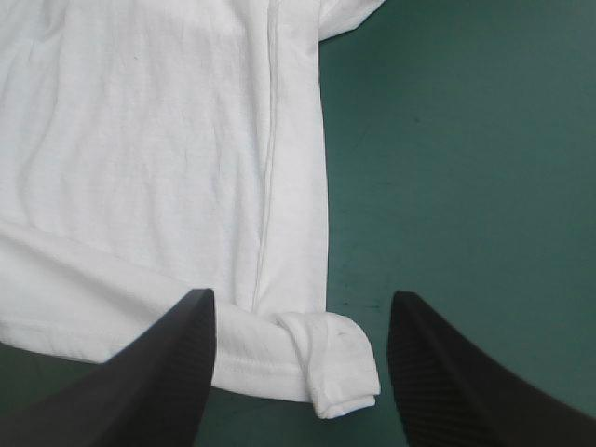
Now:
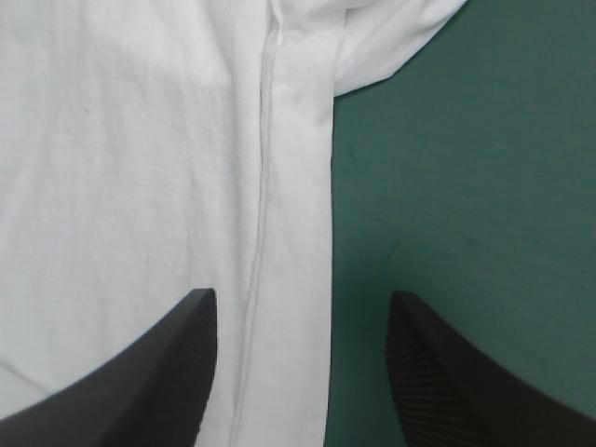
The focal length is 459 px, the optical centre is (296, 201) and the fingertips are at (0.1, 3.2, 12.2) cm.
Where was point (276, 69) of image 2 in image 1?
[279, 14]
